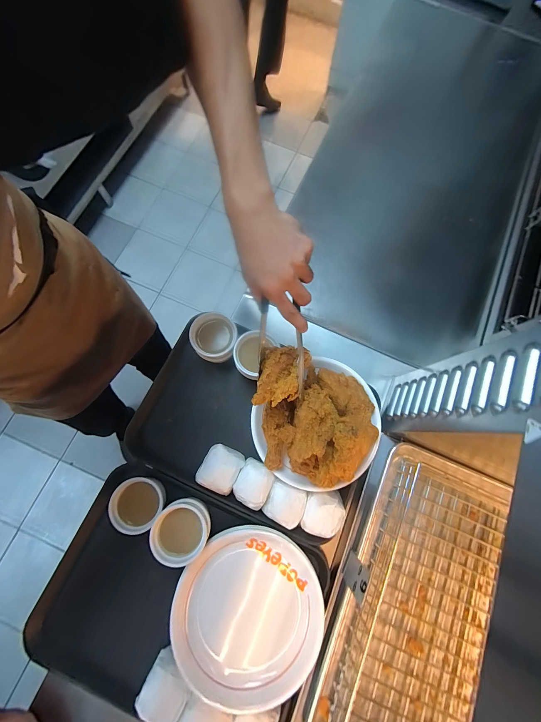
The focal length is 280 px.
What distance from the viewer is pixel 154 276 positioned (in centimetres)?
144.9

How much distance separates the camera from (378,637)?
1.372ft

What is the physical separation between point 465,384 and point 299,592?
40.1 centimetres

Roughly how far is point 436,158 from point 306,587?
61.28 inches

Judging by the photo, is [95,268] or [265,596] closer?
[265,596]

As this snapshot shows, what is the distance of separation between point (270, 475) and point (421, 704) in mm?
378

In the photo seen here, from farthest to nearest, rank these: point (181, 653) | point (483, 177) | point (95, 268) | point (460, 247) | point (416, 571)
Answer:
point (483, 177), point (460, 247), point (95, 268), point (416, 571), point (181, 653)

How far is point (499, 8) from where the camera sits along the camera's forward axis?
819 mm

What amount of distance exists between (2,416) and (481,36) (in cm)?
227.9

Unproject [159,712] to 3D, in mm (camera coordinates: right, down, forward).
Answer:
(-151, 477, 381)

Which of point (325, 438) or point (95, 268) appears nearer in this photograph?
point (325, 438)

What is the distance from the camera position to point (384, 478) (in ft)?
1.594

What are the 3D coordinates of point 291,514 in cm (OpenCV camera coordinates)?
(3.3, 24.5, 44.8)

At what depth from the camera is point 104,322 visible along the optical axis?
1.957 ft

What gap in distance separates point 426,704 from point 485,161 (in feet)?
5.140

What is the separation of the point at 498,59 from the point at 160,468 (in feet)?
4.946

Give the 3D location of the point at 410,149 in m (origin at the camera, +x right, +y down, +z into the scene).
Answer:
(0.629, -0.948, 1.258)

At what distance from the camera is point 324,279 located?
60.1 centimetres

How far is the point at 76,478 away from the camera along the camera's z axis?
1216 millimetres

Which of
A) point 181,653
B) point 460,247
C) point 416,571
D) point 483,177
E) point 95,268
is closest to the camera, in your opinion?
point 181,653

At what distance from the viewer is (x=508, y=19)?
2.682 ft

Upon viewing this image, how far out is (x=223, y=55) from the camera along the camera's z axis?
0.269 m
